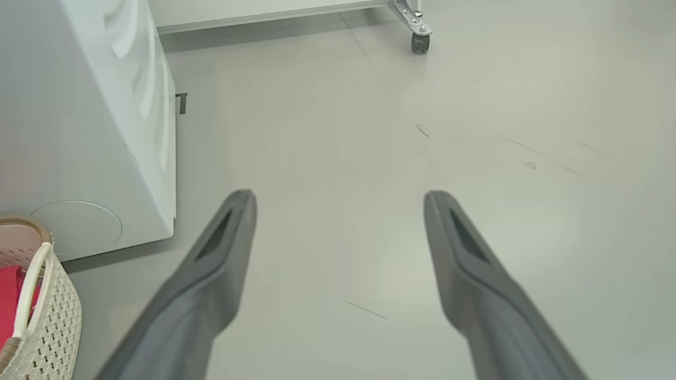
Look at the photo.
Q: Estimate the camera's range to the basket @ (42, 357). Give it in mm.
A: It's about 417 mm away.
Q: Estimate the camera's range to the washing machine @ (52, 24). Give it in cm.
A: Looks like 39.0 cm.
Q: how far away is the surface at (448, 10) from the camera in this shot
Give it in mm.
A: Approximately 1261 mm.
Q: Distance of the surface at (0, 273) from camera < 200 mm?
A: No
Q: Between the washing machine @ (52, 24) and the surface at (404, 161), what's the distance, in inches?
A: I get 22.5 in.
